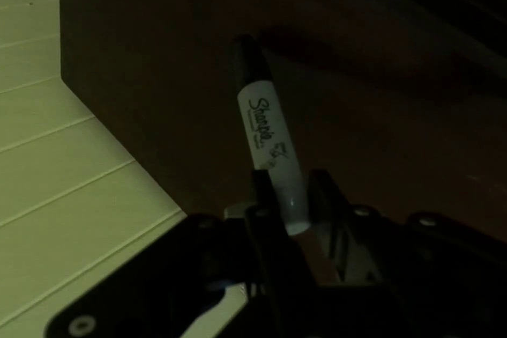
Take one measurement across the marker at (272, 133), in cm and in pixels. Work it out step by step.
Actual size: about 2.0 cm
Opposite edges: (248, 142), (287, 129)
Size in the image = sqrt((287 - 248)^2 + (142 - 129)^2) = 41 px
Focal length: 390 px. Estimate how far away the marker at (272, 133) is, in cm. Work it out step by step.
Depth = focal length * actual size / size in the image = 390 * 2.0 / 41 = 19.0 cm
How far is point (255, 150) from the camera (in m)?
0.185
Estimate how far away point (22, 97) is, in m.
0.502
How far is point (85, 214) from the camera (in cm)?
42.1
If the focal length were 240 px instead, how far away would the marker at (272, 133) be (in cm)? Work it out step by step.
Depth = focal length * actual size / size in the image = 240 * 2.0 / 41 = 11.7 cm
